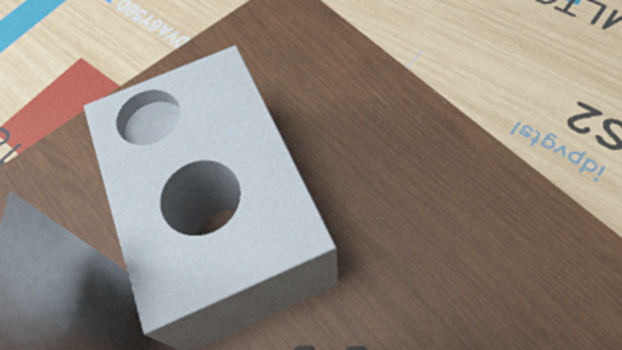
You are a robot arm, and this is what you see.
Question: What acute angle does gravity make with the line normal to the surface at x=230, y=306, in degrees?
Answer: roughly 90 deg

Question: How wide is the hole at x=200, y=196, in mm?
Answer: roughly 42 mm

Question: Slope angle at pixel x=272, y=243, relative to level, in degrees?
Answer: roughly 0 deg

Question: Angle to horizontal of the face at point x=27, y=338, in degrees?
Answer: roughly 90 deg

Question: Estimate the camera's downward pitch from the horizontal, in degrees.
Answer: roughly 64 deg

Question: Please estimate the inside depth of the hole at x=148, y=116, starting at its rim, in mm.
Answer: roughly 13 mm

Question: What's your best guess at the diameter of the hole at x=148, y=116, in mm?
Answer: roughly 37 mm

